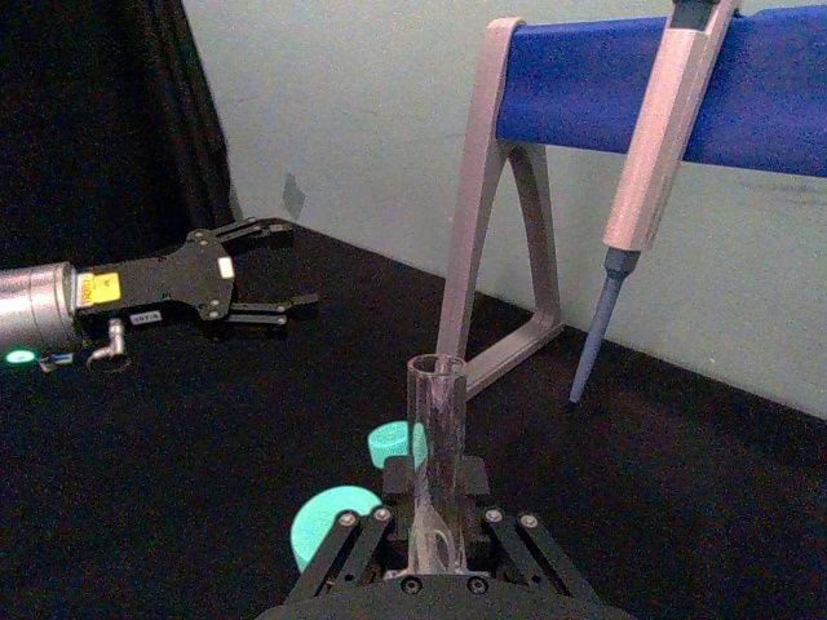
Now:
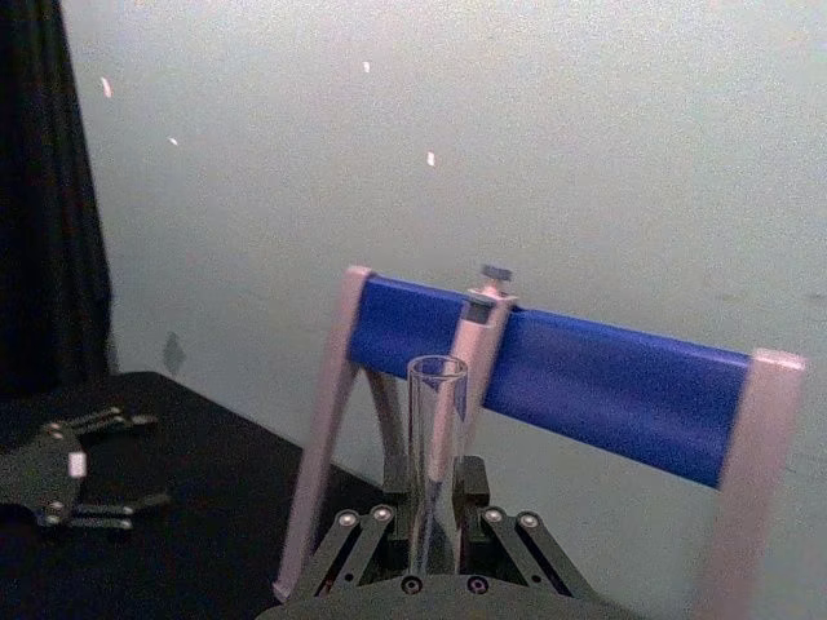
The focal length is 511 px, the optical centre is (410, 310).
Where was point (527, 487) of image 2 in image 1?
[704, 286]
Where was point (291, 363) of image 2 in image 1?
[415, 184]
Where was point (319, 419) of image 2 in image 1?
[466, 211]
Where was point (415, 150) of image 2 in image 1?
out of view
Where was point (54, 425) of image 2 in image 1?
[199, 234]
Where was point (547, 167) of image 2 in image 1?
out of view
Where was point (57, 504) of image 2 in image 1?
[214, 301]
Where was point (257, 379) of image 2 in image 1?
[381, 208]
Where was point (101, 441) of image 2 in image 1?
[244, 251]
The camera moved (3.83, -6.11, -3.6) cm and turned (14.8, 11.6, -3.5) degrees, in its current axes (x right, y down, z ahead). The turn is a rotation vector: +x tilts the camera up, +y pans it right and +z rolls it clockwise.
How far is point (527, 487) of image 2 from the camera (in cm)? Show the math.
Match in image 1: (704, 286)
Lens distortion: small
Corrected for the turn = (704, 286) rotated by (-14.8, -11.6, 3.5) degrees = (581, 430)
Disparity in y = 430 − 487 = -57 px
Pixels from centre = 430 − 310 = 120 px
Depth = (focal length × move down − pixels from centre × move ahead) ÷ disparity = (511 × (-6.11) − 120 × (-3.6)) ÷ (-57) = (-3122.21 − (-432)) ÷ (-57) = -2690.21 ÷ (-57) = 47.2 cm
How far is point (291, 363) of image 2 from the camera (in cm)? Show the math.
Match in image 1: (415, 184)
Lens distortion: small
Corrected for the turn = (415, 184) rotated by (-14.8, -11.6, 3.5) degrees = (315, 315)
Disparity in y = 315 − 363 = -48 px
Pixels from centre = 315 − 310 = 5 px
Depth = (focal length × move down − pixels from centre × move ahead) ÷ disparity = (511 × (-6.11) − 5 × (-3.6)) ÷ (-48) = (-3122.21 − (-18)) ÷ (-48) = -3104.21 ÷ (-48) = 64.7 cm
